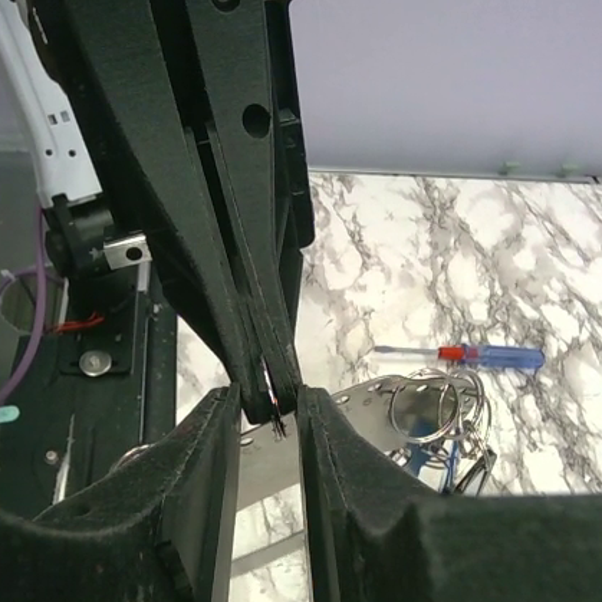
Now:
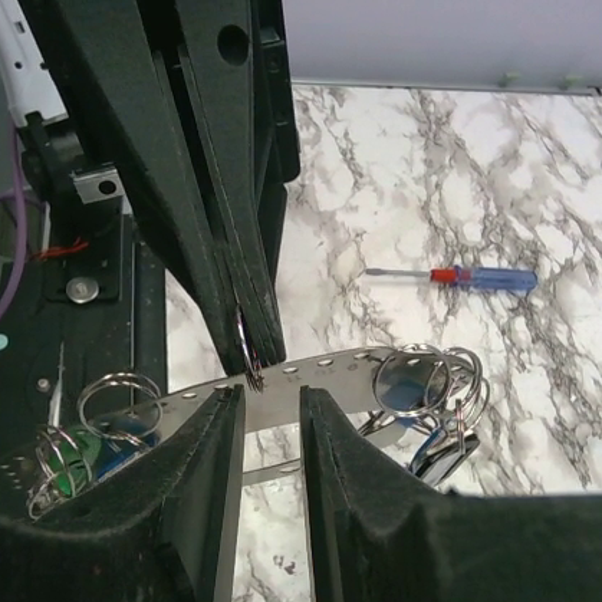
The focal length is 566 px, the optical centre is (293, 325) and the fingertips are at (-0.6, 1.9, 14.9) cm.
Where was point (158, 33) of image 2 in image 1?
[190, 113]
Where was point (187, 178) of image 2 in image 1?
[214, 238]
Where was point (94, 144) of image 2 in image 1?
[123, 213]
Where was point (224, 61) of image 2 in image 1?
[248, 134]
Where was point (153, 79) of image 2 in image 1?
[184, 151]
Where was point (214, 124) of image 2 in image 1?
[239, 189]
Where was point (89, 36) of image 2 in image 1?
[128, 115]
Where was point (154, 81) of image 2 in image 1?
[185, 152]
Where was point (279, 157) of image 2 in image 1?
[295, 224]
